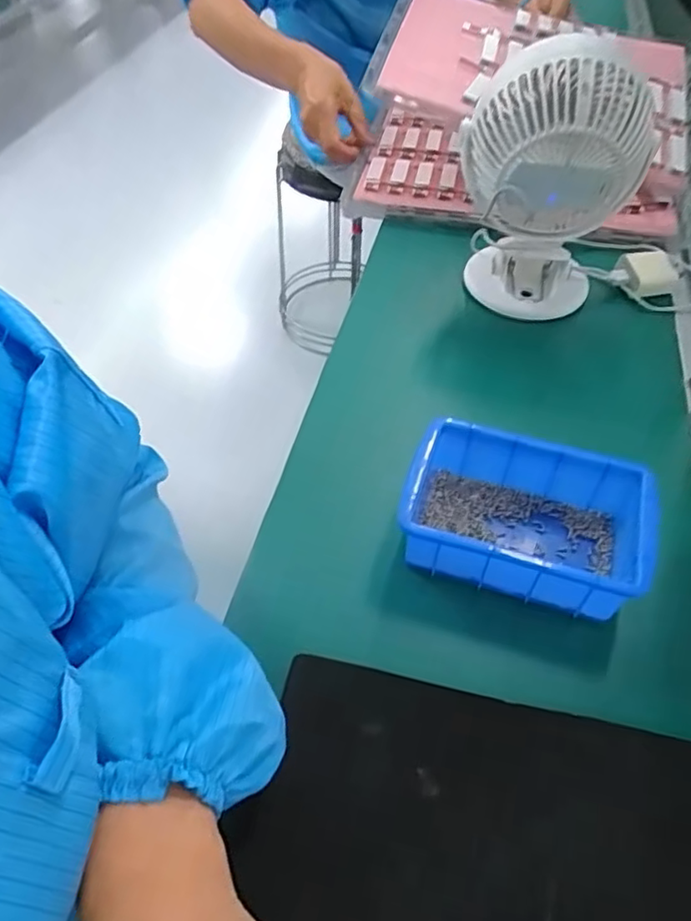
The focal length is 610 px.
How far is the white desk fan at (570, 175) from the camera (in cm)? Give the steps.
Endpoints: (610, 37), (480, 305)
True span ≈ 26.1 cm
Apparent span = √((610 − 480)² + (305 − 37)²) = 298 px
Distance from the camera = focal length × true span ÷ apparent span = 610 × 26.1 ÷ 298 = 53.4 cm
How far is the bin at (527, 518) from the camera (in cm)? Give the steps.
Endpoints: (401, 492), (656, 556)
True span ≈ 17.0 cm
Apparent span = √((656 − 401)² + (556 − 492)²) = 263 px
Distance from the camera = focal length × true span ÷ apparent span = 610 × 17.0 ÷ 263 = 39.4 cm
